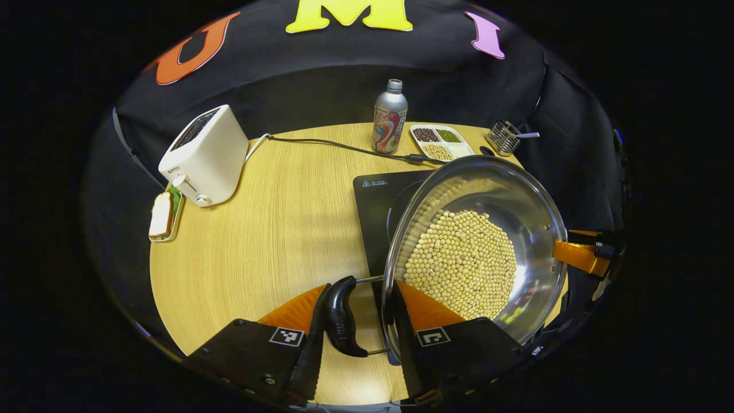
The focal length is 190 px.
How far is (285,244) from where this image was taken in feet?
0.795

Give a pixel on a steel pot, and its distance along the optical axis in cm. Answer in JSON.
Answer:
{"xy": [519, 201], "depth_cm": 17.3}

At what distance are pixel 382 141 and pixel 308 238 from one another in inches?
8.85

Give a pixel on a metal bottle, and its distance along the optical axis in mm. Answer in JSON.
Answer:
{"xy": [390, 115], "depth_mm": 250}

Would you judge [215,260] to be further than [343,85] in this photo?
No

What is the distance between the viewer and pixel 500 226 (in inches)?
7.85

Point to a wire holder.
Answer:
(502, 136)

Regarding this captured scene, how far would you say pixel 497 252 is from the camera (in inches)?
7.20

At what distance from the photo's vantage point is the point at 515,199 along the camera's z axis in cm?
17.6

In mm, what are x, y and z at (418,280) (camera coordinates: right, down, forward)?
(53, 82, 169)

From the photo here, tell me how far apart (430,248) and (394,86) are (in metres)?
0.261

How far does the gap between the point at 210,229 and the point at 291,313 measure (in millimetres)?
286

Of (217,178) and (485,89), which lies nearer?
(217,178)

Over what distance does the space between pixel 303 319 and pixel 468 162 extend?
0.196 metres

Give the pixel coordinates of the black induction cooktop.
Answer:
(375, 201)

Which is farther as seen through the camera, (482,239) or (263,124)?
(263,124)

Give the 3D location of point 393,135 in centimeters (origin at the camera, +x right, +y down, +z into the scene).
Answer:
(4.7, -14.6, 29.2)

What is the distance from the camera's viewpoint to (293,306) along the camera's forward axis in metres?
0.096

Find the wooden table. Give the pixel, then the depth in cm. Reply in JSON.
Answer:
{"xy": [269, 229], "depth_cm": 25.3}

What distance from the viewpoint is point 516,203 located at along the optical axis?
0.583 ft

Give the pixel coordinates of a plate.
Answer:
(176, 217)

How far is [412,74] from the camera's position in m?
0.334

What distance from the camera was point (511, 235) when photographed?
19.2 cm
